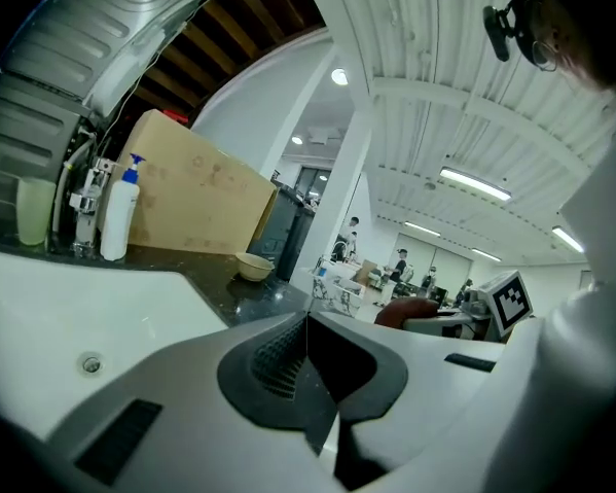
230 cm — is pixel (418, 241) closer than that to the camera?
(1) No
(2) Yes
(1)
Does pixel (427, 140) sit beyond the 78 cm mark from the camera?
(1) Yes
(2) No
(1)
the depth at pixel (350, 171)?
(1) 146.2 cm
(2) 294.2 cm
(1)
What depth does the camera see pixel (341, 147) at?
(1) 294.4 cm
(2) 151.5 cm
(2)
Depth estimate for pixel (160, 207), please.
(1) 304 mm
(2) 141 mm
(1)
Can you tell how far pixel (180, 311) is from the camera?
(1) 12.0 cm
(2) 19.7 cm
(2)
